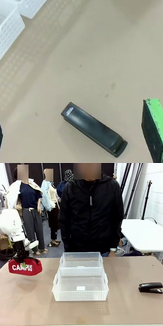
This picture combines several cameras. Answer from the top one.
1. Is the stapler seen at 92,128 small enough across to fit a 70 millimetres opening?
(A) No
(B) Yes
(B) Yes
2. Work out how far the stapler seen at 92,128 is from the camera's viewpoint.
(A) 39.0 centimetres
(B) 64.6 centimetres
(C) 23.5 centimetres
(A) 39.0 centimetres
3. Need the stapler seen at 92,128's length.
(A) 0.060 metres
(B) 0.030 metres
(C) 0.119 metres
(C) 0.119 metres
